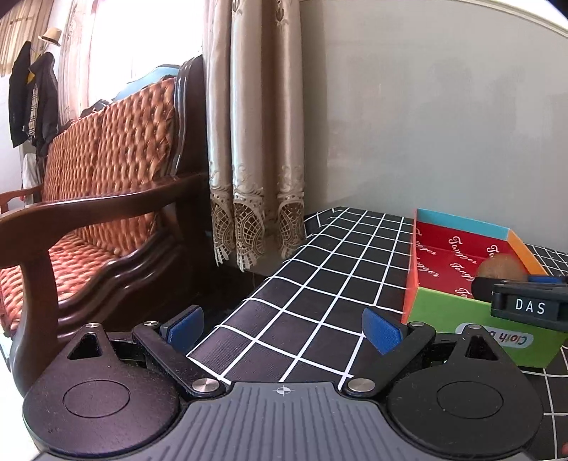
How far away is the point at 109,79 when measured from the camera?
995 millimetres

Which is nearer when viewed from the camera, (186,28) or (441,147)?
(441,147)

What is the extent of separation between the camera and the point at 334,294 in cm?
27.0

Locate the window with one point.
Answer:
(117, 53)

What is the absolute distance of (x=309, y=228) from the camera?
60.8 centimetres

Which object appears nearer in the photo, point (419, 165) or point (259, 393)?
point (259, 393)

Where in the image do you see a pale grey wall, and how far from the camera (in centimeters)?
(408,117), 47.3 centimeters

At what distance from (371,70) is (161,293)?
701mm

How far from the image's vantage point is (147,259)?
1.846 feet

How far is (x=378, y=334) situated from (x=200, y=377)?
3.45 inches

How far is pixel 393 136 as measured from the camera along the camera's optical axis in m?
0.504

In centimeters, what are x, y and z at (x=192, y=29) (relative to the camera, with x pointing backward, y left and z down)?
(-69.3, 33.7, -79.5)

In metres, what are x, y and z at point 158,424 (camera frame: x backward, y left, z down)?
(-0.042, 0.027, 0.039)

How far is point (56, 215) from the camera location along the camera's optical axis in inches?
11.79

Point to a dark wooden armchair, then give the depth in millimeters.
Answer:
(107, 199), 382 millimeters

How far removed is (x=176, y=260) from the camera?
610 millimetres

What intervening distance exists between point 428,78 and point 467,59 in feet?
0.373

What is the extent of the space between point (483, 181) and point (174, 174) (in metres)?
0.704

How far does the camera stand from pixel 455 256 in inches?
13.41

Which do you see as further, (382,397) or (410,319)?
(410,319)
